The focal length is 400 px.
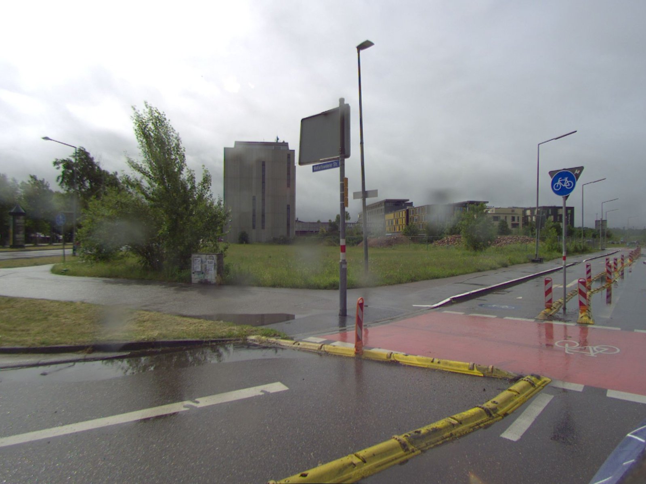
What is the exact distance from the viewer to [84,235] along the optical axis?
54.9 ft

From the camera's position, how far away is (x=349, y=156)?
8623 mm

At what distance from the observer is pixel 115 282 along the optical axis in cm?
1395

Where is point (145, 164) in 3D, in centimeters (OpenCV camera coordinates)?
(-664, -279, 1487)

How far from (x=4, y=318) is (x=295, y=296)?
246 inches

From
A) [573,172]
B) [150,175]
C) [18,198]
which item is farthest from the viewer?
[18,198]

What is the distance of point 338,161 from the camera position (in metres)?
8.66

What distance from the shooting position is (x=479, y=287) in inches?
503

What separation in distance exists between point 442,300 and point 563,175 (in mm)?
4077

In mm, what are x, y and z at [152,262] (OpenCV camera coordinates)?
(-7160, 843, 16818)

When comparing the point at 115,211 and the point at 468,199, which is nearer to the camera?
the point at 115,211

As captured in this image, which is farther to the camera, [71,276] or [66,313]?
[71,276]

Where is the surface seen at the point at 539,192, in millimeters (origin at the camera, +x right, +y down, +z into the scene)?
(15631, -3398, 29043)

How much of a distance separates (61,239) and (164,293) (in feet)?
40.8

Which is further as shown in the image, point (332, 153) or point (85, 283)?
point (85, 283)

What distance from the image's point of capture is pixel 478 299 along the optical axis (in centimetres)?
1118

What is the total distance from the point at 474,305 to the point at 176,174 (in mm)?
11350

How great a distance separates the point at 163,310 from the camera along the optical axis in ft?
29.5

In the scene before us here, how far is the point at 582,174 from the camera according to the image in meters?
9.41

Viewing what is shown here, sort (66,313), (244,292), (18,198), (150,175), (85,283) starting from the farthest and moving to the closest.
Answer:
1. (18,198)
2. (150,175)
3. (85,283)
4. (244,292)
5. (66,313)

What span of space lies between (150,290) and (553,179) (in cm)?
1148

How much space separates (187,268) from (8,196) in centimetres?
6090

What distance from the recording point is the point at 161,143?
14.4m
